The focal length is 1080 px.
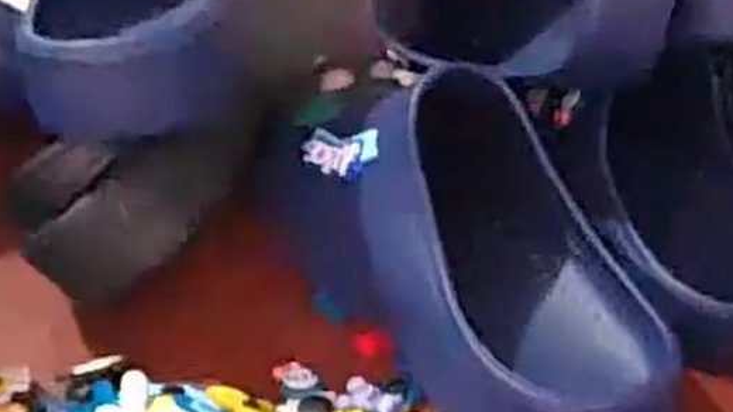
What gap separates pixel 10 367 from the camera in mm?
500

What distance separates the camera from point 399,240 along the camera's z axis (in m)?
0.478

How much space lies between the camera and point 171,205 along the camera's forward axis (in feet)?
1.652

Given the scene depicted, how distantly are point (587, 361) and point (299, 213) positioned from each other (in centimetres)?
16.1

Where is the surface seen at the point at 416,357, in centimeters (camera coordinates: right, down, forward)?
(2.2, 6.5, 46.8)

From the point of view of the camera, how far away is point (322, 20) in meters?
0.610

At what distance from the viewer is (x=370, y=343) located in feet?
1.660

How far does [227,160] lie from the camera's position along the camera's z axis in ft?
1.676

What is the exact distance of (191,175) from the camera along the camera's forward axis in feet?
1.656

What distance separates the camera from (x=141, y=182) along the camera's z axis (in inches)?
19.78

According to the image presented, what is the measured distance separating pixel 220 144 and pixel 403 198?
90 mm

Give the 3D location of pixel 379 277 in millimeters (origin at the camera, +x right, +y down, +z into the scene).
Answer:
(7, 32, 486)

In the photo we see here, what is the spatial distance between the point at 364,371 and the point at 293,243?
0.073 m

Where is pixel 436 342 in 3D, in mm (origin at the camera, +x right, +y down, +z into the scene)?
(30, 58, 463)

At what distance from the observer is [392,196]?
0.482 metres
